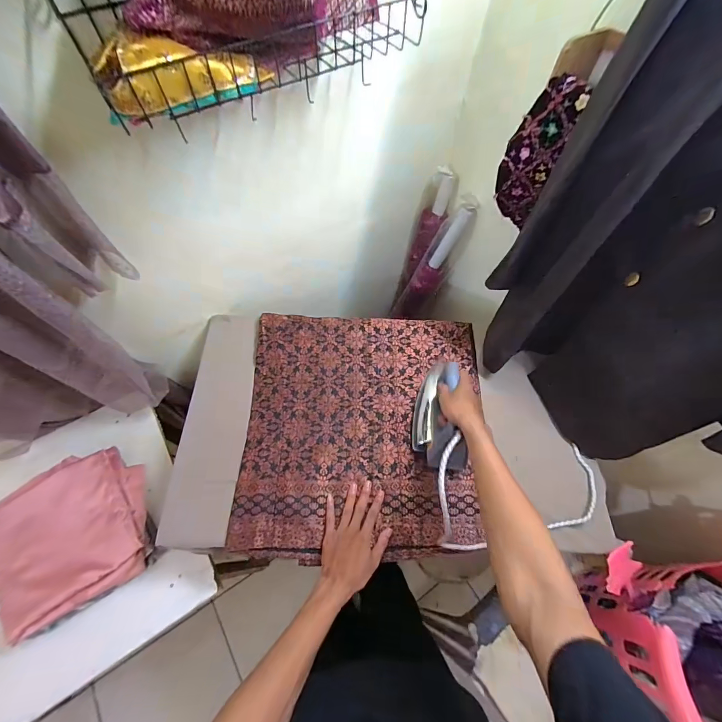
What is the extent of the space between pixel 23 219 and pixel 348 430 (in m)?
0.550

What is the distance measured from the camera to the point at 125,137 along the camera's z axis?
0.477m

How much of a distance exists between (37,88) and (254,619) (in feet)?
4.753

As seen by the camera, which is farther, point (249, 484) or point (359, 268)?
point (359, 268)

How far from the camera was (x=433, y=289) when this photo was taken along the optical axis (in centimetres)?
99.8

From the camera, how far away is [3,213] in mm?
397

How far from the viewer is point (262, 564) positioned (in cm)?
120.1

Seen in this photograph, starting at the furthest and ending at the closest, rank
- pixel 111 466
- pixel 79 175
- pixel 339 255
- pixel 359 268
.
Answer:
pixel 359 268 → pixel 339 255 → pixel 111 466 → pixel 79 175

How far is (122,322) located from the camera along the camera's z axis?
62.5cm

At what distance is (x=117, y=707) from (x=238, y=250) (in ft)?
4.653

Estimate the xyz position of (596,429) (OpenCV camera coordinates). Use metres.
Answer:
(0.439, 0.127, 0.642)

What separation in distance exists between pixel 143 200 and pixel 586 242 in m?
0.669

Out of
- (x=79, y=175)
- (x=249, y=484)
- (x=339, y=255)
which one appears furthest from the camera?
(x=339, y=255)

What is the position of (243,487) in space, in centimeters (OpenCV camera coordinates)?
(-20.7, 22.3, 60.8)

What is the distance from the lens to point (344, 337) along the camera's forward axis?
29.89 inches

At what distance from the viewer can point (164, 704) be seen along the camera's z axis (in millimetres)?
1085

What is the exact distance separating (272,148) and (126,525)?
72.1cm

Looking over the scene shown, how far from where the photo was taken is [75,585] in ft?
1.904

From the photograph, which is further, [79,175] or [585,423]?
[585,423]

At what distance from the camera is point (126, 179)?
1.645 feet

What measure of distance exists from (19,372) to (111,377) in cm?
13.0

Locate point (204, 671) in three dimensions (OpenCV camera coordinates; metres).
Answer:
(-0.515, 1.018, 1.132)

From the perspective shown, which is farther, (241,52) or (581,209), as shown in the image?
(581,209)
